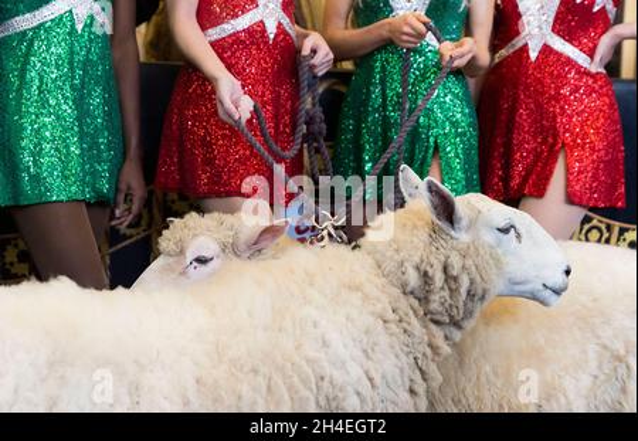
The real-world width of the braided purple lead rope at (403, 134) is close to 0.7 inches.
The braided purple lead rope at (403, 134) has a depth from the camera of 102.7 inches.
